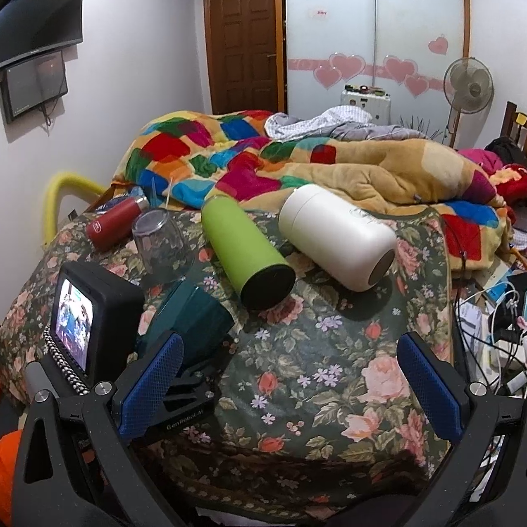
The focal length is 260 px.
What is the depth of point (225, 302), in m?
0.293
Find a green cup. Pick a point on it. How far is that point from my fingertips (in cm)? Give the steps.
Where the fingertips would meet: at (289, 333), depth ≈ 12.9 cm
Green cup: at (259, 274), depth ≈ 24.4 cm
Ahead = object depth − fingertip depth = 24.4 − 12.9 = 11.5 cm
Right of the fingertips ≈ -2.8 cm
Down from the fingertips ≈ -2.6 cm
Total distance = √(ahead² + right² + down²) = √(11.5² + (-2.8)² + (-2.6)²) = 12.1 cm
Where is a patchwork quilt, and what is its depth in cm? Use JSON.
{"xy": [186, 154], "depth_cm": 74.4}
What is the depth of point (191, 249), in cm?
33.9
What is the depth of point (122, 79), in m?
1.147
